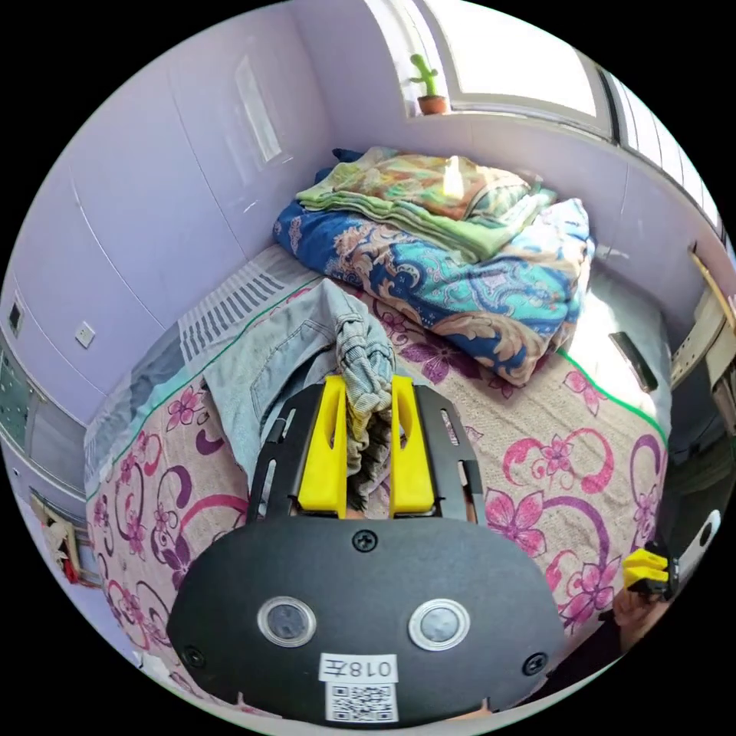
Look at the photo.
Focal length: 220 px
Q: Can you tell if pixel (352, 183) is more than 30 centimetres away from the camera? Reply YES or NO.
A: YES
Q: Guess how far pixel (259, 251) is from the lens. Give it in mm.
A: 1074 millimetres
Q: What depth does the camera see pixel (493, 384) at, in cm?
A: 42.9 centimetres
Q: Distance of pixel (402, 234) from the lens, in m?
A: 0.521 metres
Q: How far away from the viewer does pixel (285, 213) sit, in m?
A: 0.862 metres
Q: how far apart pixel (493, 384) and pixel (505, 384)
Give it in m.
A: 0.030 metres
